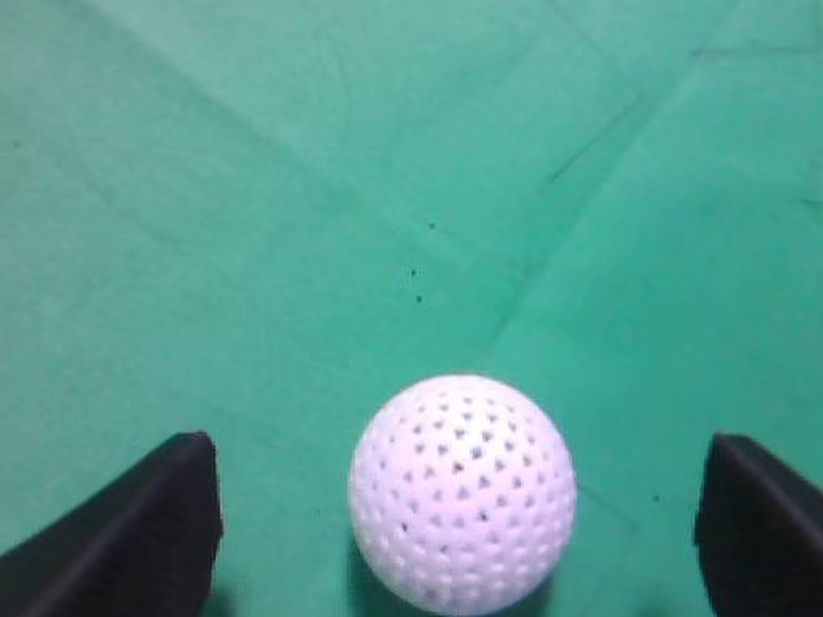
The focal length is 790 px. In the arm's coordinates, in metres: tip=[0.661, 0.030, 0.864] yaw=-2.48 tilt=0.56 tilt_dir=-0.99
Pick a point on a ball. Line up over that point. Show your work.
Ball: pixel (465, 494)
Where the gripper would land: (465, 493)
Gap right in the image ≈ 0.000 m
Gap up in the image ≈ 0.000 m
Image right, in the arm's axes = (cos(yaw), sin(yaw)) = (cos(-2.48), sin(-2.48)) = (-0.789, -0.614)
Image up, in the arm's axes = (-sin(yaw), cos(yaw)) = (0.614, -0.789)
Move = gap right * image right + gap up * image up = 0.000 * (-0.789, -0.614) + 0.000 * (0.614, -0.789) = (0.000, 0.000) m
Goal = tip + move = (0.661, 0.030) + (0.000, 0.000) = (0.661, 0.030) m
Length of the move = sqrt(0.000^2 + 0.000^2) = 0.000 m
Already lined up (within 0.02 m)? 0.000 < 0.02, so yes
